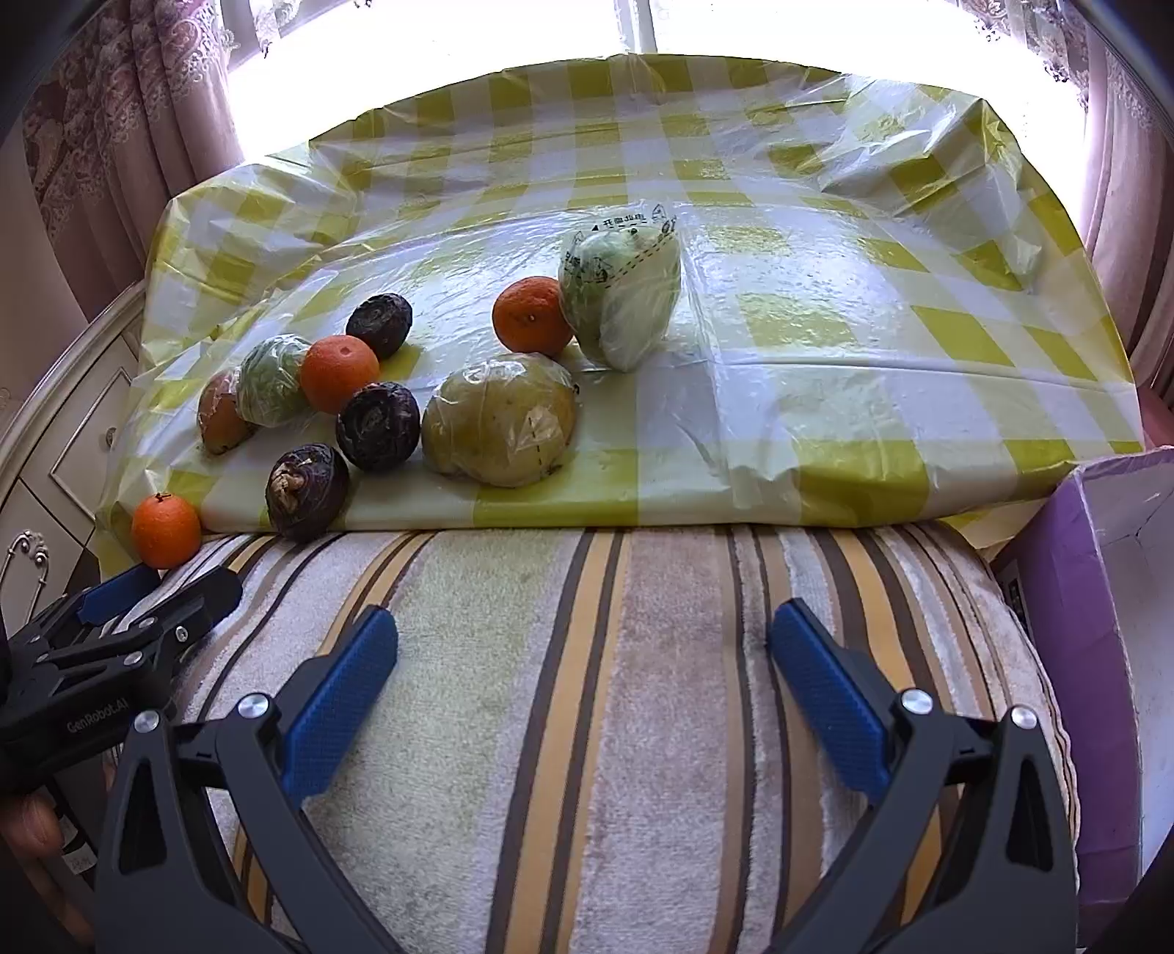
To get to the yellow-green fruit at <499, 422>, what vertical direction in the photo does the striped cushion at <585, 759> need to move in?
Up
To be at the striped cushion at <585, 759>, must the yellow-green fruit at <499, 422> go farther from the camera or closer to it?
Closer
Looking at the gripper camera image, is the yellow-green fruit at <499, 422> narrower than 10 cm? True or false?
True
